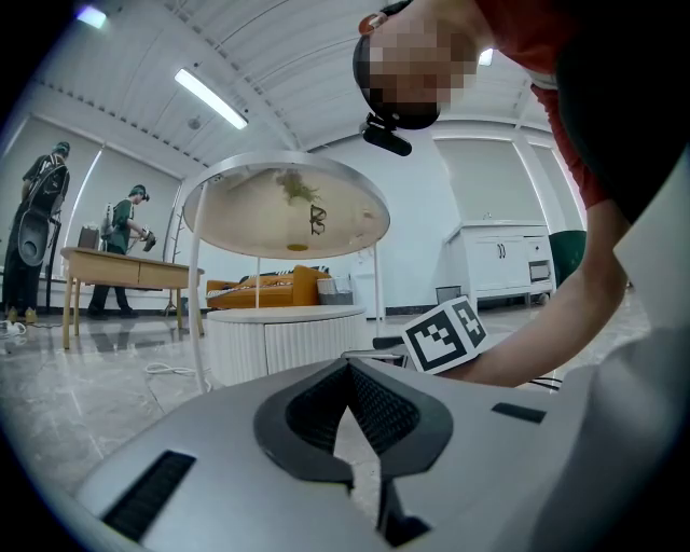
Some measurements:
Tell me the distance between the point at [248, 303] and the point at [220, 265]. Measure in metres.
About 1.97 m
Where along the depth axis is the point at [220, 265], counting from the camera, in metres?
About 2.86 m
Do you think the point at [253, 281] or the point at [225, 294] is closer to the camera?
The point at [225, 294]
